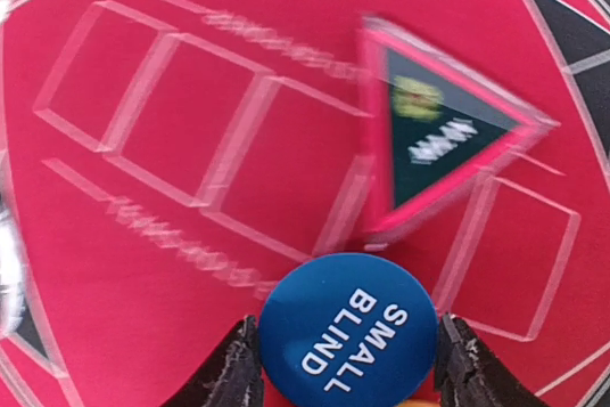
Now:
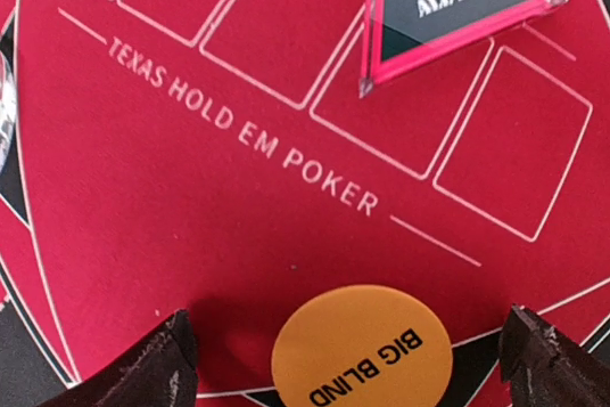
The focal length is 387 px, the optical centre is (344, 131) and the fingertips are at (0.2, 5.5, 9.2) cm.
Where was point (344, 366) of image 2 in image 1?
out of view
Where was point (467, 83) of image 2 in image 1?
[463, 217]
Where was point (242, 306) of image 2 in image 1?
out of view
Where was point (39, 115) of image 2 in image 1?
[50, 272]
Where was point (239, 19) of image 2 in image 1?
[242, 177]
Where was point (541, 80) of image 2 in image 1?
[530, 201]
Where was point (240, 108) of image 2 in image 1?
[256, 268]
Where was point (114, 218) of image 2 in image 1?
[146, 369]
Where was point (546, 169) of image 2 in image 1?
[538, 278]
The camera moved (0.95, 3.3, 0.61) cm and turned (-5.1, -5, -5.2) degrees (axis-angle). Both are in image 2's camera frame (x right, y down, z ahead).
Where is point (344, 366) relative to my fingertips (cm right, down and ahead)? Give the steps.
Match in image 1: out of view, so can't triangulate
Depth ≈ 8.9 cm
Right of the camera ≈ 0.0 cm
Down from the camera ≈ 6.2 cm
From the fingertips = (right, down, depth) − fingertips = (0.0, 6.2, 8.9) − (0.2, 5.5, 9.2) = (-0.2, 0.7, -0.3) cm
Between the fingers? yes
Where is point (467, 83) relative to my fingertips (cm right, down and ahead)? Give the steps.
Match in image 1: (463, 217)
Lens distortion: small
Corrected for the turn = (463, 217) rotated by (5.1, 5, 5.2) degrees = (492, 196)
Shift in y = 196 − 83 = 113 px
Pixels from centre = 196 − 131 = 65 px
Depth = (focal length × move down − pixels from centre × move ahead) / shift = (387 × 3.3 − 65 × 0.61) / 113 = (1277.1 − 39.65) / 113 = 1237.45 / 113 = 11.0 cm
Right of the camera = (x − centre x) × depth / focal length = (467 − 344) × 11.0 / 387 = 3.5 cm
Down from the camera = (y − centre y) × depth / focal length = (83 − 131) × 11.0 / 387 = -1.4 cm
From the fingertips = (right, down, depth) − fingertips = (3.5, -1.4, 11.0) − (0.2, 5.5, 9.2) = (3.3, -6.9, 1.8) cm
Between the fingers? no
